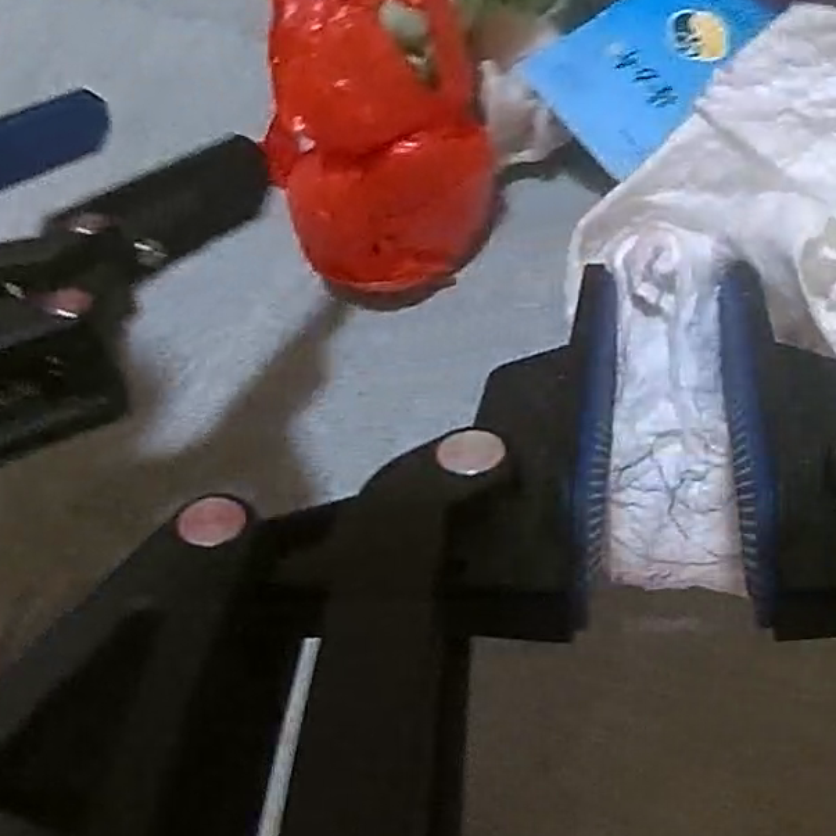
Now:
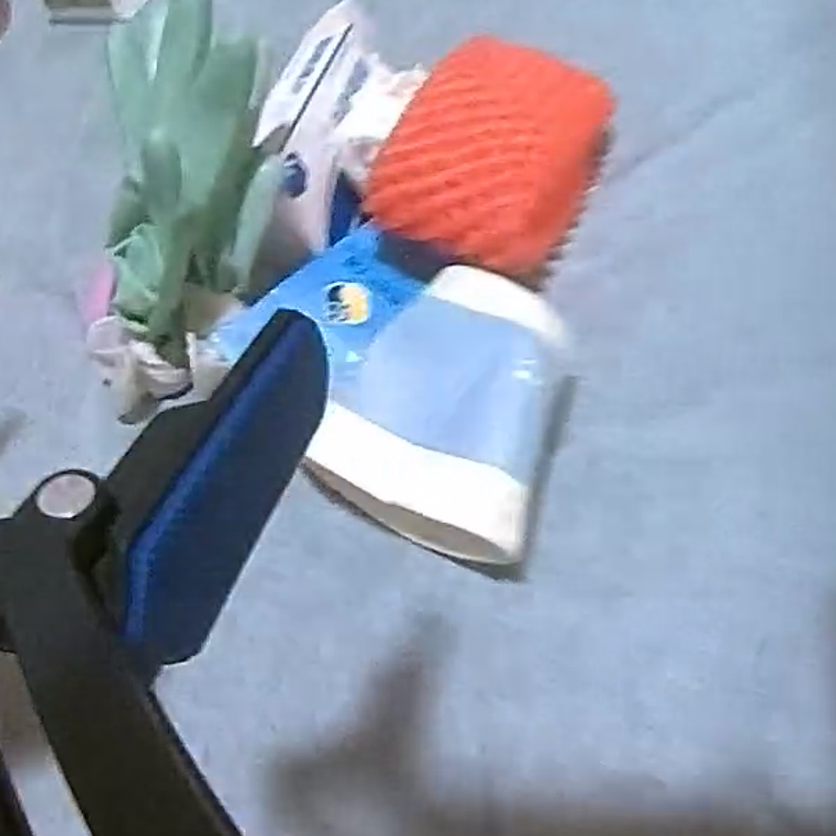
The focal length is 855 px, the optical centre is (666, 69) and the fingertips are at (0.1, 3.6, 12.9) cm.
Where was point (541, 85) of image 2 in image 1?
out of view
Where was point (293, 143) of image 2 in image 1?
out of view
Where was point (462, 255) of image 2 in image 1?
out of view
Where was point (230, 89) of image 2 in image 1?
out of view
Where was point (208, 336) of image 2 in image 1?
[511, 67]
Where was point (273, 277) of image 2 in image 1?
[601, 0]
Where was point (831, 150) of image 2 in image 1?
out of view
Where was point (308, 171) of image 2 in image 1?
out of view
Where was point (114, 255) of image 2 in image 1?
out of view
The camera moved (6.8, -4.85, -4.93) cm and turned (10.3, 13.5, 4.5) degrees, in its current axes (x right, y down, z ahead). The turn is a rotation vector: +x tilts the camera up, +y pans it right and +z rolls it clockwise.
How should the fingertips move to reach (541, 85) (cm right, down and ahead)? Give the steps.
Match in image 1: out of view, so can't triangulate
Depth by eye ≈ 32.2 cm
Right of the camera = (x - centre x) * depth / focal length = (541 - 666) * 32.2 / 855 = -4.7 cm
Down from the camera = (y - centre y) * depth / focal length = (85 - 69) * 32.2 / 855 = 0.6 cm
Offset = (right, down, depth) - fingertips = (-4.7, 0.6, 32.2) - (0.1, 3.6, 12.9) = (-4.8, -3.0, 19.3) cm
Is that point where the fingertips would close? no
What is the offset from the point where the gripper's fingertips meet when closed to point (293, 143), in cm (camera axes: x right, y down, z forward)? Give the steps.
Match in image 1: out of view, so can't triangulate
Depth by eye ≈ 30.5 cm
Right of the camera ≈ -14.3 cm
Down from the camera ≈ 2.8 cm
Offset = (right, down, depth) - fingertips = (-14.3, 2.8, 30.5) - (0.1, 3.6, 12.9) = (-14.4, -0.8, 17.6) cm
Is that point where the fingertips would close? no
